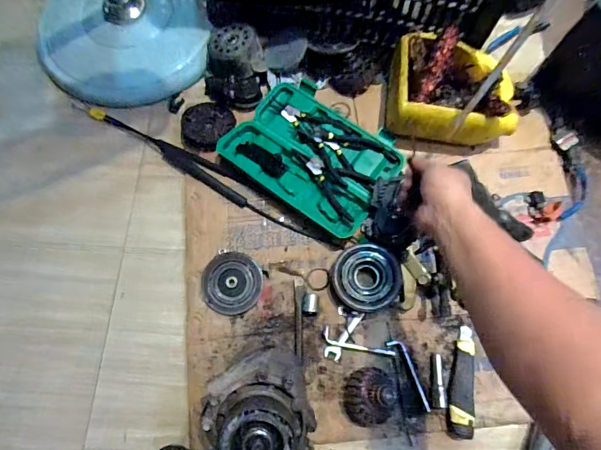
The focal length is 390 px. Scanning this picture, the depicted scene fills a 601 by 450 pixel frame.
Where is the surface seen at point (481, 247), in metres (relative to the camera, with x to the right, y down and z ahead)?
(0.179, 0.022, 0.383)

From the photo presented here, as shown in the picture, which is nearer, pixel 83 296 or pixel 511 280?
pixel 511 280

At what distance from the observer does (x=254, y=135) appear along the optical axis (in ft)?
2.415

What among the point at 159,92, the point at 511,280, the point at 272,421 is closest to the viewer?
the point at 511,280

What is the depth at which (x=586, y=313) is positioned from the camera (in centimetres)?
30.0

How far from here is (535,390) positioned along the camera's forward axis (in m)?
0.302

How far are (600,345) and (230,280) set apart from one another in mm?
507

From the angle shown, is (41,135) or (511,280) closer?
(511,280)

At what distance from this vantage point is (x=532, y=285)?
33.6 centimetres

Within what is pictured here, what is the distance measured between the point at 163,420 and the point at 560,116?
0.899m

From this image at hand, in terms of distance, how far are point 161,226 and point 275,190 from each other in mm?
223

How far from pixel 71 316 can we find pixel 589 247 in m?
0.921

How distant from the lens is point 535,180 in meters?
0.727

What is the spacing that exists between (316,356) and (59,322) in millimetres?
451

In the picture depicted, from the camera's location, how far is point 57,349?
669 millimetres

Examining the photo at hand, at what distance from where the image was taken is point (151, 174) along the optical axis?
29.29 inches

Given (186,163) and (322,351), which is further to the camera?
(186,163)

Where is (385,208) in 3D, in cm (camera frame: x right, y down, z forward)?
(13.9, -2.7, 63.7)

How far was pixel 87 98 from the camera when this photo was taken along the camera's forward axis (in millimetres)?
793

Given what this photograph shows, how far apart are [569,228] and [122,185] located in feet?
2.688

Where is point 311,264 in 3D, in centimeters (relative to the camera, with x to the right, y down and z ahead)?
(2.0, 6.8, 67.9)

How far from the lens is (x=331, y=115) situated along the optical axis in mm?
745

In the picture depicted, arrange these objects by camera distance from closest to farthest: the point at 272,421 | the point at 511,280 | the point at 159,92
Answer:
1. the point at 511,280
2. the point at 272,421
3. the point at 159,92
